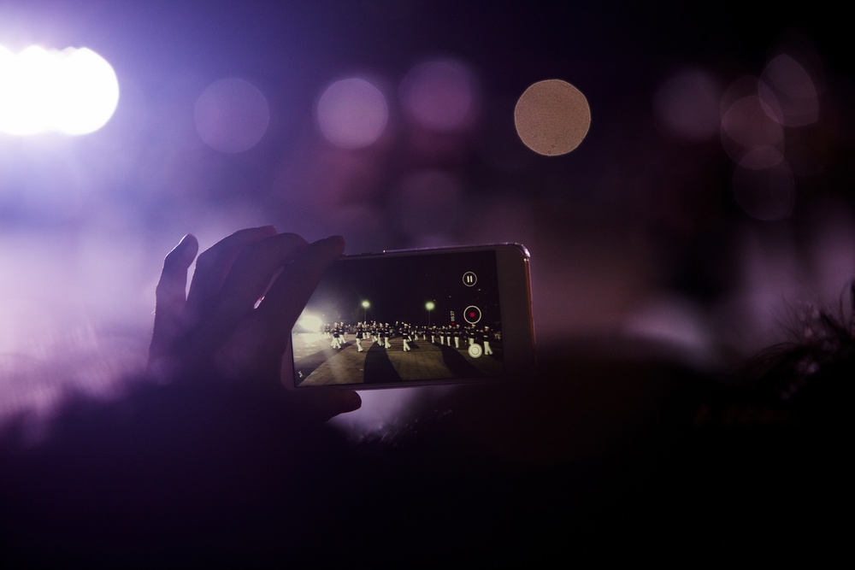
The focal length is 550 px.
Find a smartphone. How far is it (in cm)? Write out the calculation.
Position in the image: (418, 320)
Edge pixels: (291, 339), (529, 302)
Apparent size = sqrt((529 - 291)^2 + (339 - 302)^2) = 241 px
Actual size: about 12.6 cm
Distance = focal length * actual size / apparent size = 550 * 12.6 / 241 = 28.8 cm
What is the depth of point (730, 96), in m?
0.402
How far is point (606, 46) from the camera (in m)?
0.401
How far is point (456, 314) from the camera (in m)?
0.292
